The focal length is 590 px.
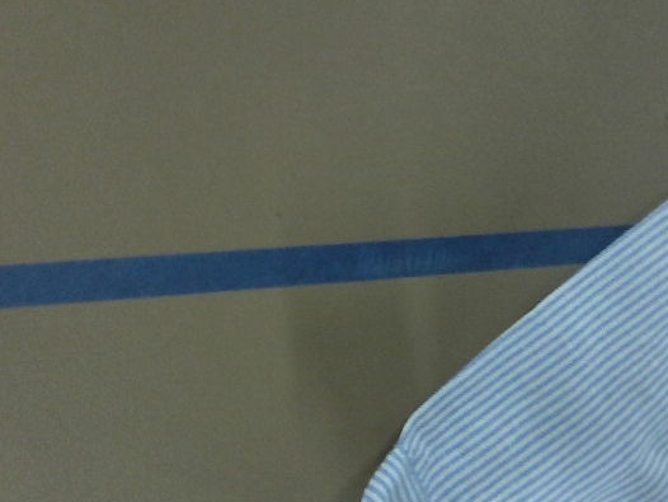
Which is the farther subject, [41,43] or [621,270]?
[621,270]

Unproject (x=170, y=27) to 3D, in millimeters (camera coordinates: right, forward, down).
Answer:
(-39, 142, -53)

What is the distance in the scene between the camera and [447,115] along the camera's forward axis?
0.153m

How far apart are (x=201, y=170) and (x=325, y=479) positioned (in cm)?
8.6

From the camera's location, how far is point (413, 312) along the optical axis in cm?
15.5

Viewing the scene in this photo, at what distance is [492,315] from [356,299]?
0.124 feet

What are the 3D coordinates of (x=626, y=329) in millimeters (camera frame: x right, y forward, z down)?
(81, 161, 22)

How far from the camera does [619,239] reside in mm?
162

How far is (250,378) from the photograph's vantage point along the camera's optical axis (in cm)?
15.0

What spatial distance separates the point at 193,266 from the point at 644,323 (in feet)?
0.402

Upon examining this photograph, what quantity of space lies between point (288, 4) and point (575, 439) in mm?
137

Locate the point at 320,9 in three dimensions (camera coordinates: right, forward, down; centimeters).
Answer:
(-0.3, 14.7, -6.0)

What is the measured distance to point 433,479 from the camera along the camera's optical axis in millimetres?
156

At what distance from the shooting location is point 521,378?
0.520 ft

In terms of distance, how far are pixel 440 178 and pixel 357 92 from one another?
31 mm

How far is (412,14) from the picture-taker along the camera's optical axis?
0.150 m

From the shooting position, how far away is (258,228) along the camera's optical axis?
148mm

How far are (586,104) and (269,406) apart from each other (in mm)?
116

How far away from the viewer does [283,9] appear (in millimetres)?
145
